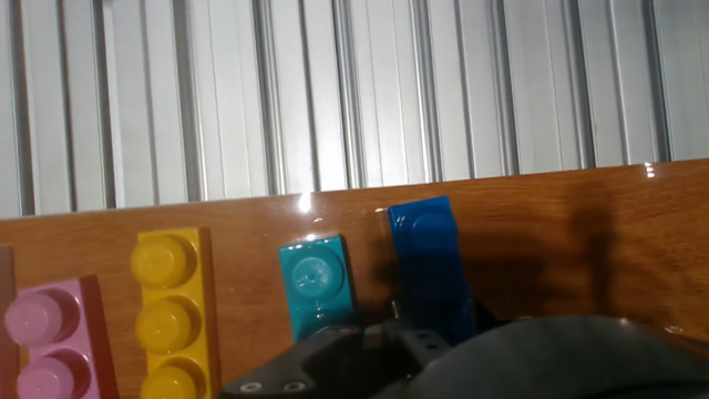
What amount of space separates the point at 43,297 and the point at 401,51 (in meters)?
0.22

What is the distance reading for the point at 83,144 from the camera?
281mm

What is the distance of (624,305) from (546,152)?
0.10 m

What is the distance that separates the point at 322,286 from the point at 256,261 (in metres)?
0.07

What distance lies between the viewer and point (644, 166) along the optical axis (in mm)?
292

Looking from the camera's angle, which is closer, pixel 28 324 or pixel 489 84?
pixel 28 324

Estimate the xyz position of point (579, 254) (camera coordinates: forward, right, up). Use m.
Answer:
(0.288, 0.125, -0.030)

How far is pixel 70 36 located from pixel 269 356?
0.21m

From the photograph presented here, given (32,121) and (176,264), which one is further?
(32,121)

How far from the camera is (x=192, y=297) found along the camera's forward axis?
256 mm

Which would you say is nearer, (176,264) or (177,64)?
(176,264)

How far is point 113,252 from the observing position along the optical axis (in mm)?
276

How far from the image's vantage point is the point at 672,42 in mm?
297

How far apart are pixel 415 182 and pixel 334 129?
0.184ft

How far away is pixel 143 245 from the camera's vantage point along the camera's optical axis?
24.2 cm

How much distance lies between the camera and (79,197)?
28.0cm

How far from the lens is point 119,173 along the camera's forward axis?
0.921 feet

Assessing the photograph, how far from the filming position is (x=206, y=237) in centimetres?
27.1

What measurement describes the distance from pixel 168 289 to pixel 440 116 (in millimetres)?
174

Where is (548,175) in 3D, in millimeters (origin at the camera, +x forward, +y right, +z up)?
(289, 108, 15)

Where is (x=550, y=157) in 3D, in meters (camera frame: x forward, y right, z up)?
(0.291, 0.109, 0.026)
